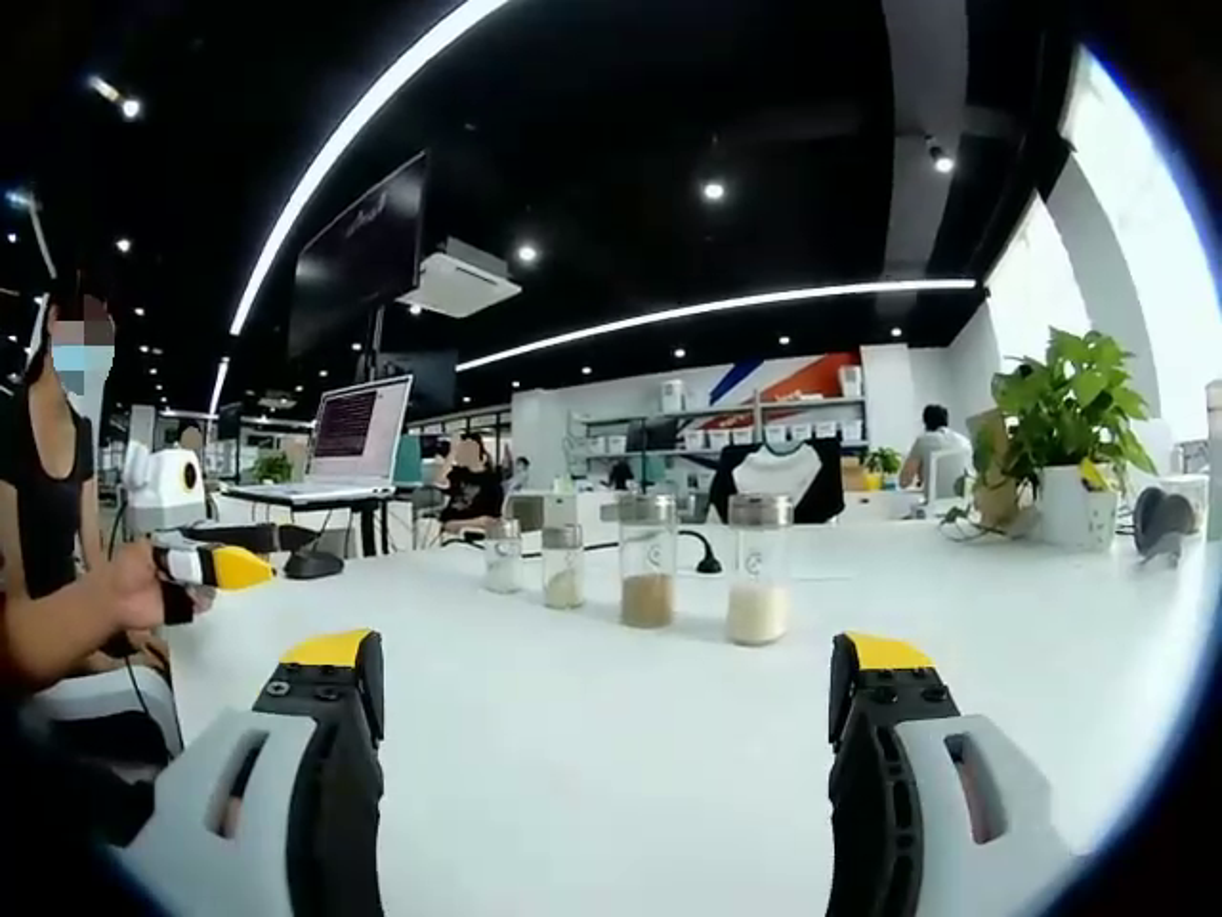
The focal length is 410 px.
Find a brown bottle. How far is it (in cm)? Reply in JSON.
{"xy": [648, 566], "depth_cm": 34.8}
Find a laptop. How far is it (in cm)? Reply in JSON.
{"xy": [359, 430], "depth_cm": 77.6}
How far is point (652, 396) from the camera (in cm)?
576.1
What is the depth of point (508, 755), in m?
0.154
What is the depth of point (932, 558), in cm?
44.8
